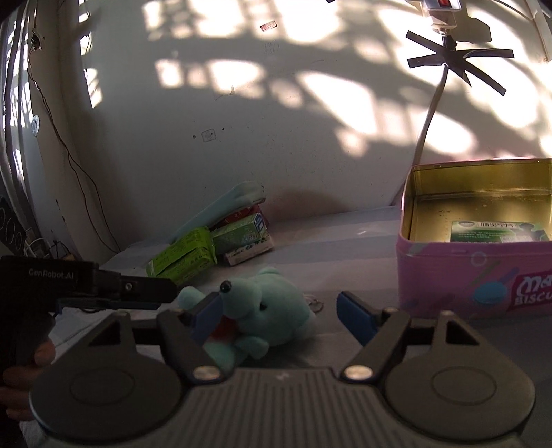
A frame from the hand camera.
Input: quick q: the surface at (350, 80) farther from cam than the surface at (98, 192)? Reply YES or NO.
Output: NO
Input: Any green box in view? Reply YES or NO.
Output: YES
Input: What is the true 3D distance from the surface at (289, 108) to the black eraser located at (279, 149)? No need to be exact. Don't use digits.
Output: Not in frame
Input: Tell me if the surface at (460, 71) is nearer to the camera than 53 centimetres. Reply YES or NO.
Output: YES
